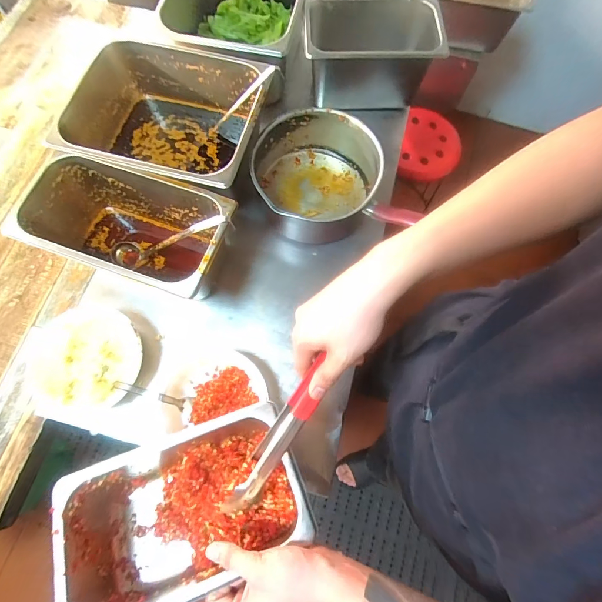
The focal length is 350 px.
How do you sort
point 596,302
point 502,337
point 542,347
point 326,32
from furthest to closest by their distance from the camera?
point 326,32 > point 502,337 > point 542,347 > point 596,302

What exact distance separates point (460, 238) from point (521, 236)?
2.07 inches

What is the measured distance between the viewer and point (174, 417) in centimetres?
59.0

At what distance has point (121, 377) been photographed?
1.930ft

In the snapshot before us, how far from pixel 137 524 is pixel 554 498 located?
47.0cm

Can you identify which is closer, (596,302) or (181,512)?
(596,302)

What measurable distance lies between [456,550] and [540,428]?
0.267 m

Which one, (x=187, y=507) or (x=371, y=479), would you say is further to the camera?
(x=371, y=479)

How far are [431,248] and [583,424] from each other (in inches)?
6.37

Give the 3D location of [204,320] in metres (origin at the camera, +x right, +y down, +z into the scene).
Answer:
(-0.174, 0.035, 0.640)

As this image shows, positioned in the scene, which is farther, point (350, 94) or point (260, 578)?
point (350, 94)

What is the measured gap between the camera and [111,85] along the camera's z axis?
69.1 cm

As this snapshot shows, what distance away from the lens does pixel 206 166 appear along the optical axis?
27.06 inches

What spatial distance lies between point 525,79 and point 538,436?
2179mm

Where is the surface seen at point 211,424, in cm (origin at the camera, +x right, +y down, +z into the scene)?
(-11.0, 15.0, 43.1)

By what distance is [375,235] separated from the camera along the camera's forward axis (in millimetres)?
689

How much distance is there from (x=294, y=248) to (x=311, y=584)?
1.660 feet

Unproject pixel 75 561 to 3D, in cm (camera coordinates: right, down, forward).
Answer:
(-24.1, 27.8, 37.7)

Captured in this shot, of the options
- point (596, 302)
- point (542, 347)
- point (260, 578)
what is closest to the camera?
point (596, 302)

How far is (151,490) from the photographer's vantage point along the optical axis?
0.478 metres

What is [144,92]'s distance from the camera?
0.724 metres

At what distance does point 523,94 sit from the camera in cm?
185.0

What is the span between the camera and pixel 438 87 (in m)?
1.236
